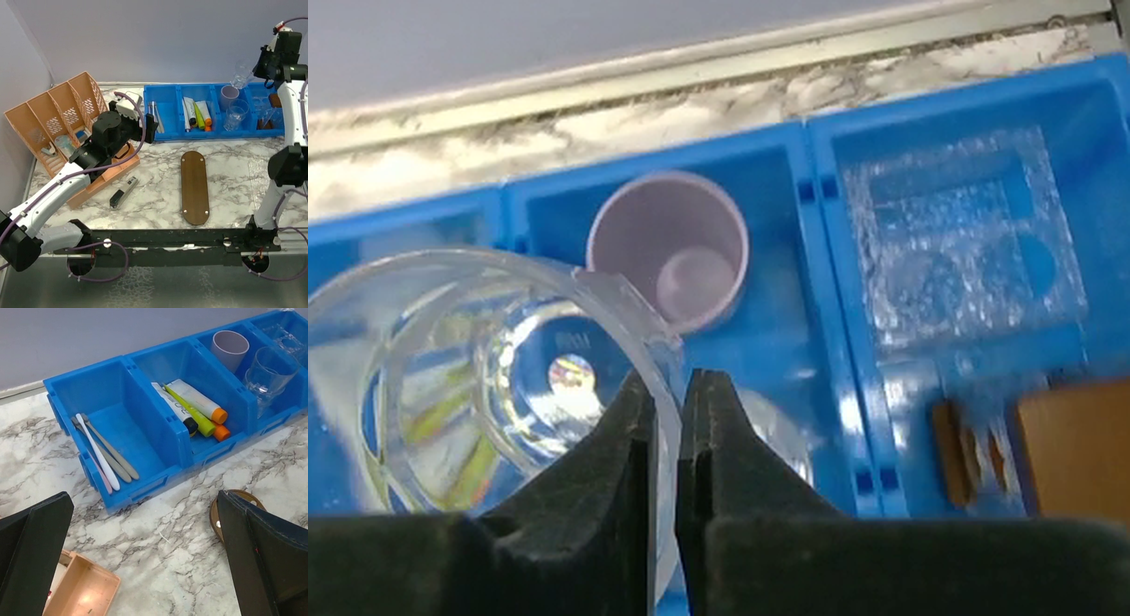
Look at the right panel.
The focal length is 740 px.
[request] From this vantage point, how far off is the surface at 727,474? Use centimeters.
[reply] 8.9cm
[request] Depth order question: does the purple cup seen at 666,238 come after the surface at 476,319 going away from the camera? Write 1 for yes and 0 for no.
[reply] 1
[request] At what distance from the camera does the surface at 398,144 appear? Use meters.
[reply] 0.509m
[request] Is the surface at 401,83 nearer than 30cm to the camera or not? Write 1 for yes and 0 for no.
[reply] 0
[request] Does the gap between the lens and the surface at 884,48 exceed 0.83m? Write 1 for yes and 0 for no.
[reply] 0
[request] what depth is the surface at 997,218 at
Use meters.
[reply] 0.363m
